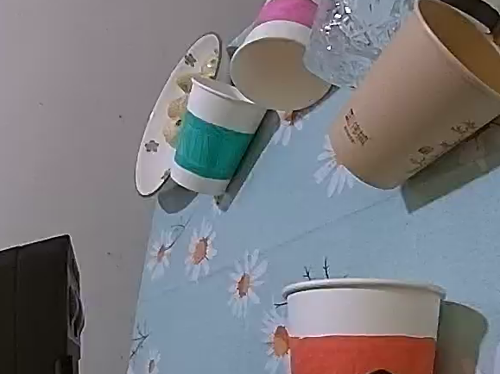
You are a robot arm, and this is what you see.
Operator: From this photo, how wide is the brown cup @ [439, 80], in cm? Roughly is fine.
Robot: Maybe 6 cm.
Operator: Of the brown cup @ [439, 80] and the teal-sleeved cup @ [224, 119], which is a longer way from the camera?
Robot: The farther one is the teal-sleeved cup.
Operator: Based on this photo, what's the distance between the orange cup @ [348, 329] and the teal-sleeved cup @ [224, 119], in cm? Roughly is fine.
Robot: The distance is about 28 cm.
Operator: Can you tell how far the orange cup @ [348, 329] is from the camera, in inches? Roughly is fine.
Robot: 8 in or so.
